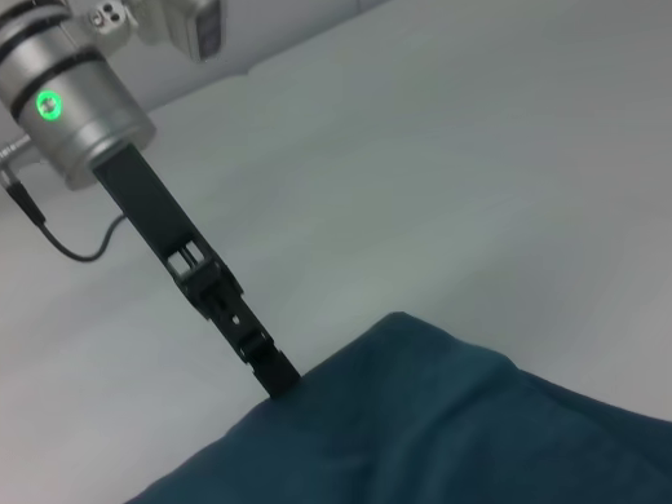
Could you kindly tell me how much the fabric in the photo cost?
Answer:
Sorry, the photo can't show its price.
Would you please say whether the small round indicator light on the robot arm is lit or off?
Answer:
The indicator light is lit, glowing green.
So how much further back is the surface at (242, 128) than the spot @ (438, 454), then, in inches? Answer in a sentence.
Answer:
In this image, the surface at (242, 128) is behind the spot @ (438, 454) by roughly 18 in.
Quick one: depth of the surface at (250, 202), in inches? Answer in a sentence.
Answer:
Looking through the camera, the surface at (250, 202) is about 29 in away.
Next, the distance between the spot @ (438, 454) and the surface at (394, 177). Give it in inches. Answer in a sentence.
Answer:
Measured point to point, the spot @ (438, 454) and the surface at (394, 177) are 13 in apart.
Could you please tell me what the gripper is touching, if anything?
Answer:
The tip of the gripper appears to be touching the edge of a dark teal cloth.
